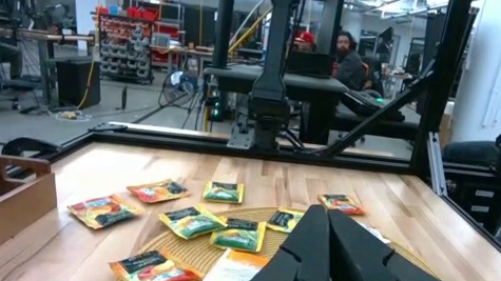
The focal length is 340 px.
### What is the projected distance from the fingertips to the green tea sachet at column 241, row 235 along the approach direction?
28.7 centimeters

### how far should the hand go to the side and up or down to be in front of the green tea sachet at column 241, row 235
left by 8.7 centimeters and down by 18.3 centimeters

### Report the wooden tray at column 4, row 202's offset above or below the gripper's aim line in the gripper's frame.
down by 11.6 centimeters

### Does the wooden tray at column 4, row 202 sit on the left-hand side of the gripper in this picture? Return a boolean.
true

